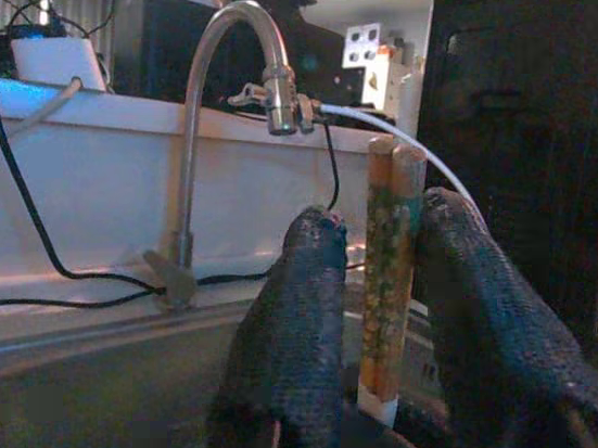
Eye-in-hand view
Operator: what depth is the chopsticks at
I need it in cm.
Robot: approx. 10.5 cm
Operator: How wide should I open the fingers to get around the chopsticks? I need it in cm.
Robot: approx. 1.1 cm
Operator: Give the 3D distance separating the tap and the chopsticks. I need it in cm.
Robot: approx. 26.0 cm
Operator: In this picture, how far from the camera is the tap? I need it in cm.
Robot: approx. 34.0 cm
